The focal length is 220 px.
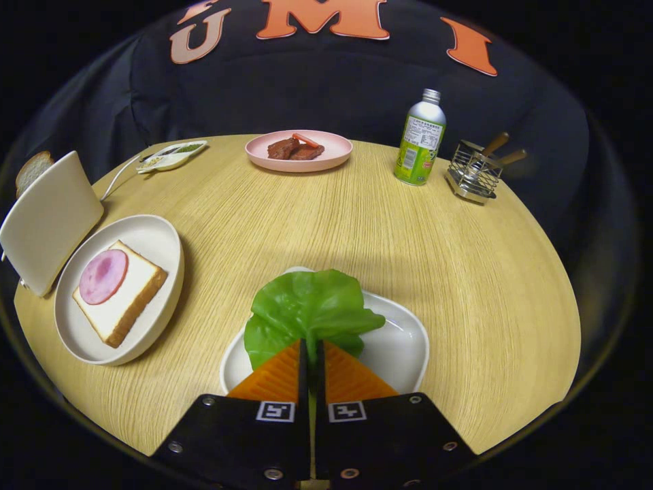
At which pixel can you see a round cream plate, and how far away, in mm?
(144,235), 207 mm

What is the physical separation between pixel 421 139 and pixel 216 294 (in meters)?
0.34

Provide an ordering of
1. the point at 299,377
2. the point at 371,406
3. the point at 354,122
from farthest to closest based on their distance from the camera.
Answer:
1. the point at 354,122
2. the point at 299,377
3. the point at 371,406

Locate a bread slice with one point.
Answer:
(32, 170)

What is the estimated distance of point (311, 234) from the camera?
0.24 meters

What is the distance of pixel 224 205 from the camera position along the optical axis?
0.894 feet

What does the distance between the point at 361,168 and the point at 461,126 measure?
14.06 inches

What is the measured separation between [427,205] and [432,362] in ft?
0.81

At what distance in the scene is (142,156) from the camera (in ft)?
1.49

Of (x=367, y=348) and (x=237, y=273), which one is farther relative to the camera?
(x=237, y=273)

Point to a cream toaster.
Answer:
(49, 221)

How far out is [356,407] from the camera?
0.06 meters

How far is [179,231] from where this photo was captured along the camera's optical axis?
231mm

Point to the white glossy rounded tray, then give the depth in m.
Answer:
(396, 340), 0.155 m

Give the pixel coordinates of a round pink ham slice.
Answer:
[103, 275]

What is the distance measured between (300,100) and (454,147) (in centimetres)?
43.6

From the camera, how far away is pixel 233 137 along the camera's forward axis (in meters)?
0.50

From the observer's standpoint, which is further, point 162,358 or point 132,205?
point 132,205

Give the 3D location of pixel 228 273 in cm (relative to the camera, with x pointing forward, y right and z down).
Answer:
(19.4, -9.1, 3.1)

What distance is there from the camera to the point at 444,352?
0.481 ft

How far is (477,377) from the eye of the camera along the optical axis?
125 millimetres

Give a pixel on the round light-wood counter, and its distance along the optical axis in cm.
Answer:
[416, 258], 22.4 cm

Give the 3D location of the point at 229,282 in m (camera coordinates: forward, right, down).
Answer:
(0.187, -0.088, 0.039)
